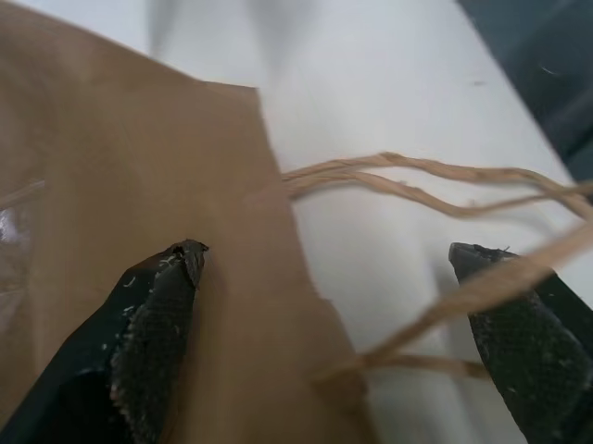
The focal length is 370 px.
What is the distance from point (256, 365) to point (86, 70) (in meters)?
0.099

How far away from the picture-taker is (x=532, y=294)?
0.222 feet

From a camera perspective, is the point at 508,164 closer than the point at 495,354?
No

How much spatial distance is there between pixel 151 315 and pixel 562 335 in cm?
7.3

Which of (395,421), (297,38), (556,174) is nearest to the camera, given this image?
(395,421)

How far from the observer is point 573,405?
5.9cm

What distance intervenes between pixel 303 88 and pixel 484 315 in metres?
0.121

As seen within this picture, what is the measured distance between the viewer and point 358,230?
0.402 ft

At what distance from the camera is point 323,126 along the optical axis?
0.146 metres

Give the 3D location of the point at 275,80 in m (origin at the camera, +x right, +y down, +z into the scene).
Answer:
(-0.010, -0.068, 0.171)

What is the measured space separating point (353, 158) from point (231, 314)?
0.071 m

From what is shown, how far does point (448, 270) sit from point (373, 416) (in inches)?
1.94

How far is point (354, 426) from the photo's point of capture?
83 mm

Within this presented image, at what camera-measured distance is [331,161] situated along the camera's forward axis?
135 millimetres

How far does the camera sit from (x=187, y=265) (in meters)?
0.088

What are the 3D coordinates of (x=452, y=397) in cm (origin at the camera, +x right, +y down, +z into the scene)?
(3.9, 4.4, 9.2)

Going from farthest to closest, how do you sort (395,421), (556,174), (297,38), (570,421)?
(297,38) → (556,174) → (395,421) → (570,421)

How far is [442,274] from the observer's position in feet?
0.366

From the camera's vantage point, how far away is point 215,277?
0.101m

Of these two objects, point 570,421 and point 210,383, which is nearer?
point 570,421

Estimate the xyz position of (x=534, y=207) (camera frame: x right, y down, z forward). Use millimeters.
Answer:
(77, -5, 117)

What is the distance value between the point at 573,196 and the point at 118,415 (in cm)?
13.5

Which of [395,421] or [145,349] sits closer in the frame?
[145,349]
